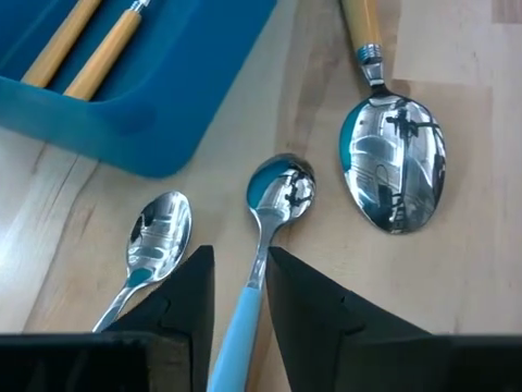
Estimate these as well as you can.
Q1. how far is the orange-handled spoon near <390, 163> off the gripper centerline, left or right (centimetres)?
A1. My estimate is 6.8 centimetres to the right.

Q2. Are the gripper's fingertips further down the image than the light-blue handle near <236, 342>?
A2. No.

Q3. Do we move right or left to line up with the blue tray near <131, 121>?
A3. That's left.

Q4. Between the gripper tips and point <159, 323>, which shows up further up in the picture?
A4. In the picture, the gripper tips appear further up.

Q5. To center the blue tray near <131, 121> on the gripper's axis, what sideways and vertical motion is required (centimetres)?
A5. Shift 3.9 centimetres to the left and 3.8 centimetres up.

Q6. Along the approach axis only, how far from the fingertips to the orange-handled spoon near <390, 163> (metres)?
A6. Close to 0.051 metres.

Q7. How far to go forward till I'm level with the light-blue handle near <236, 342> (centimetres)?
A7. Around 1.0 centimetres to go.

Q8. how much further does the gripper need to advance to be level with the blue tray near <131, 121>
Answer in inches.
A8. That'd be 1.3 inches.

